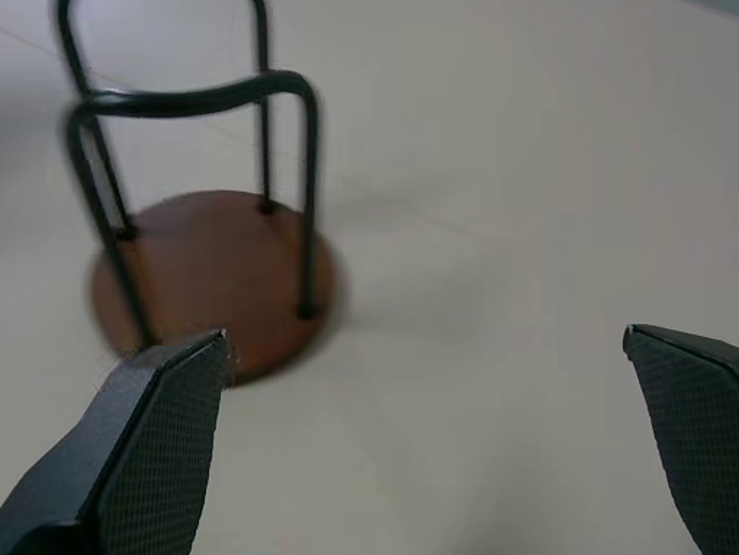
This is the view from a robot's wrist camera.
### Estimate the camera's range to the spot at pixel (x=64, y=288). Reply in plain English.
25.1 centimetres or so.

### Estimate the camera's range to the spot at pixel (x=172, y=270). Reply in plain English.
25.5 centimetres or so.

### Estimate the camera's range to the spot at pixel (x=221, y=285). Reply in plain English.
25.3 centimetres or so.

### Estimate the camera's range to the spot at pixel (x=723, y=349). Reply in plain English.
8.3 centimetres or so.

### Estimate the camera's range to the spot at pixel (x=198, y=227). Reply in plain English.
27.3 centimetres or so.

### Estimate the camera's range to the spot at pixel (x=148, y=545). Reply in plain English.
6.7 centimetres or so.

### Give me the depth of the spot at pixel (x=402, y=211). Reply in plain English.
30.5 centimetres from the camera.

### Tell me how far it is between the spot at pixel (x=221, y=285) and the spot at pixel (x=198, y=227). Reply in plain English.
3.7 centimetres

